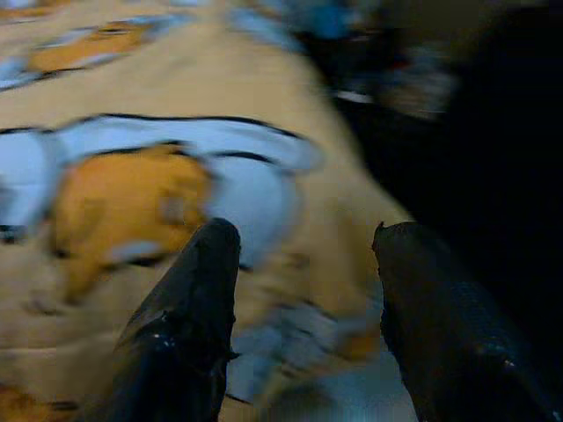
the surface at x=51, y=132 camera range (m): 0.309
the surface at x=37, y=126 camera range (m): 0.318
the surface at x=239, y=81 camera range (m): 0.348
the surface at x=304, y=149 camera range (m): 0.281
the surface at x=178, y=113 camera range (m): 0.312
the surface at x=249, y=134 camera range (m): 0.289
